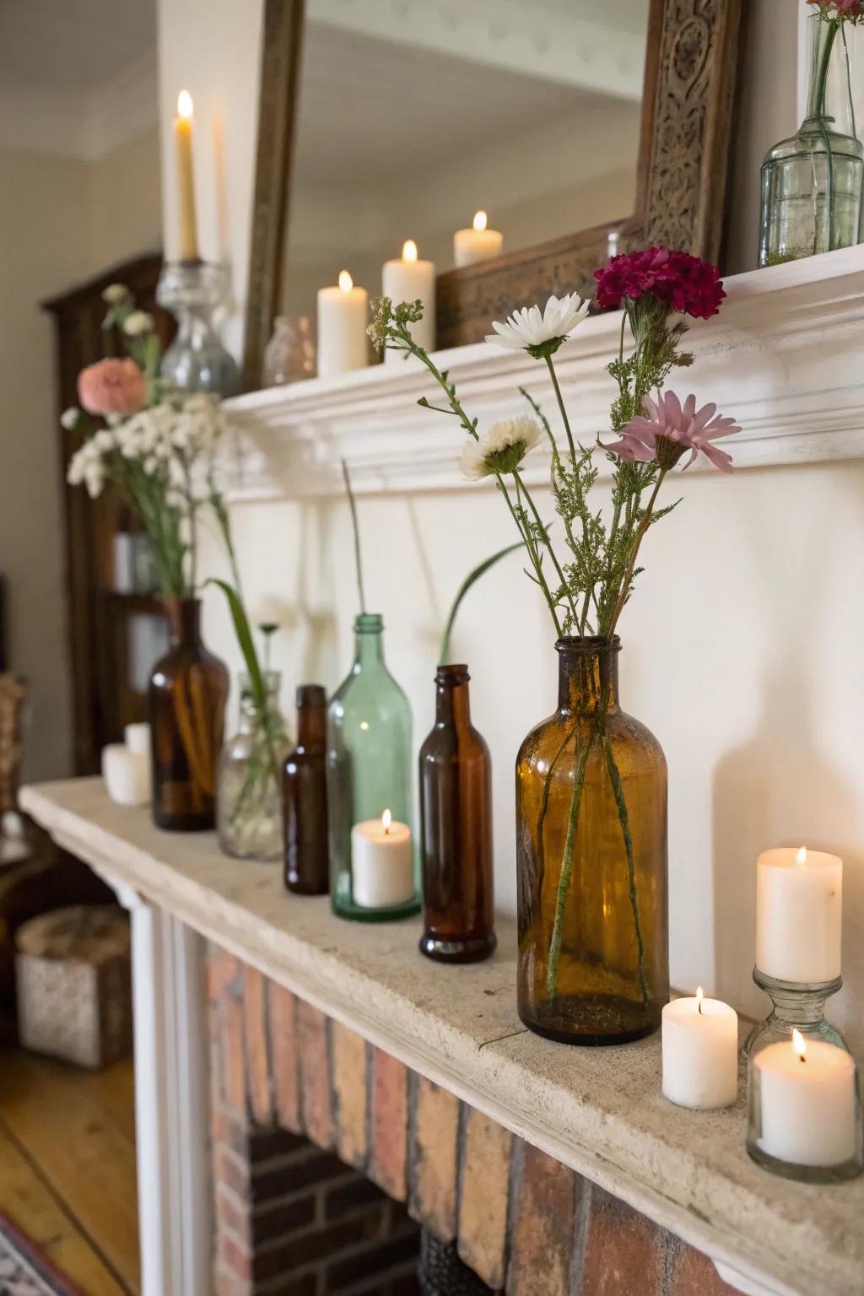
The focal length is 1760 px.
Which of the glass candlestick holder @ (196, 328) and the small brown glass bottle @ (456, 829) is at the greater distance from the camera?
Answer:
The glass candlestick holder
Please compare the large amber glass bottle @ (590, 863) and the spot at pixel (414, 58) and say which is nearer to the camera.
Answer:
The large amber glass bottle @ (590, 863)
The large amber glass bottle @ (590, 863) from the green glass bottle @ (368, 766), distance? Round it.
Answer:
1 ft
